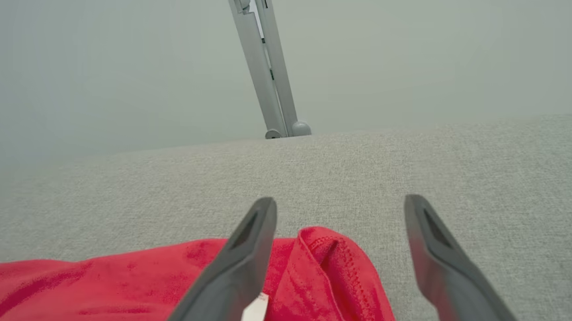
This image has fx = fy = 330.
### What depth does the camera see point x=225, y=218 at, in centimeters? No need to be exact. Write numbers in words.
Twenty-six centimetres.

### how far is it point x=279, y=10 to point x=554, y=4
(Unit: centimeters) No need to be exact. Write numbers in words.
Forty-seven centimetres.

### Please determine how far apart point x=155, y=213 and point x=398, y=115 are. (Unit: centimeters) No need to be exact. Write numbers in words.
Fifty-two centimetres.

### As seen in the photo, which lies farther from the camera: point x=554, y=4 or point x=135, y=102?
Point x=135, y=102.

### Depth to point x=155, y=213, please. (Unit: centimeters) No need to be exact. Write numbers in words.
Twenty-nine centimetres.

